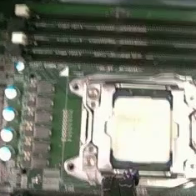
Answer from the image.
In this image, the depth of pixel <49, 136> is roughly 9.2 in.
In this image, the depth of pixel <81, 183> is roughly 9.2 in.
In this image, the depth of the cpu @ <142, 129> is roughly 9.1 in.
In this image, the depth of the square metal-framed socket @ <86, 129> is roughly 9.3 in.
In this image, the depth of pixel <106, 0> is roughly 9.6 in.
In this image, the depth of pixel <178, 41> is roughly 9.6 in.
